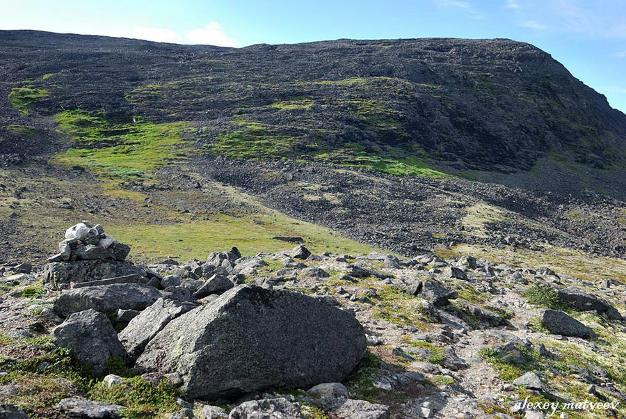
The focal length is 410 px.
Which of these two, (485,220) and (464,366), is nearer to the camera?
(464,366)

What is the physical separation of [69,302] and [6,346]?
8.91 ft

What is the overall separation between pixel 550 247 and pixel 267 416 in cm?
6660

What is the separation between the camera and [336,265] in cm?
2538

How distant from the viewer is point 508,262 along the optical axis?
50.3 m

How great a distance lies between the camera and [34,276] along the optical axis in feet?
65.1

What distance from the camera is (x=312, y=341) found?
10867mm

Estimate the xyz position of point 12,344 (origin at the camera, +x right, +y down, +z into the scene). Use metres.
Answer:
(-7.12, 3.20, 9.65)

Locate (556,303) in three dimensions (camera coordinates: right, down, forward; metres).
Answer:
(13.87, 5.36, 23.19)

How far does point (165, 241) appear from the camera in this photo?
43.2 m

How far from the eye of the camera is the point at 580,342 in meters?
17.7

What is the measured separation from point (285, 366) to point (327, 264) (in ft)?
53.4

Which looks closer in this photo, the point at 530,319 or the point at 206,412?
the point at 206,412

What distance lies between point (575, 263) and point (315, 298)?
57426 mm

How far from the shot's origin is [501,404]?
35.9 feet

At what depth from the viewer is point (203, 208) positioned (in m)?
61.8

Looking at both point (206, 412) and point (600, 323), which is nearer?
point (206, 412)

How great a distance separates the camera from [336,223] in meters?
63.1

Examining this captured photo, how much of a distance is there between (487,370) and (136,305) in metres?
11.4

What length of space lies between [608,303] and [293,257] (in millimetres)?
20150

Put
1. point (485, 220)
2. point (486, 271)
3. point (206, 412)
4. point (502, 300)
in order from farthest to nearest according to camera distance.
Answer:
1. point (485, 220)
2. point (486, 271)
3. point (502, 300)
4. point (206, 412)

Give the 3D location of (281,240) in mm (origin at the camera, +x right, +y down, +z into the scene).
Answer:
(-3811, 3727, 49062)

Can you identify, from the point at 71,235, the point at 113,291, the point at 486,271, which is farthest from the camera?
the point at 486,271
